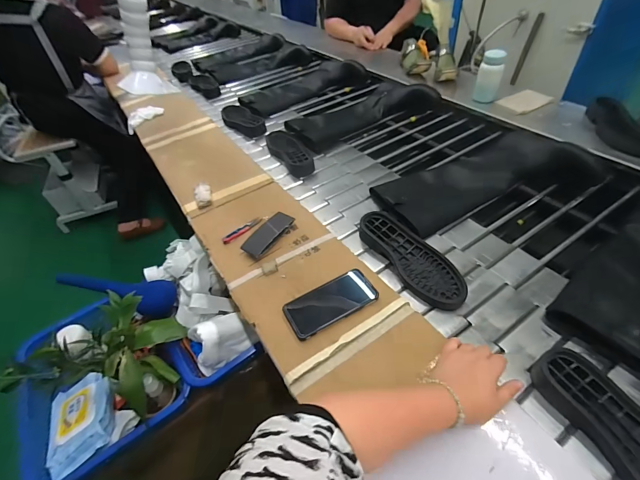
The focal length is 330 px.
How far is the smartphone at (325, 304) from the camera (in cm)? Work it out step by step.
Edges: (290, 325), (368, 280)
Real span across the line of sight ≈ 16.4 cm
Span in the image = √((368 − 290)² + (325 − 280)²) = 90 px
Distance from the camera = focal length × real span / span in the image = 330 × 16.4 / 90 = 60.1 cm
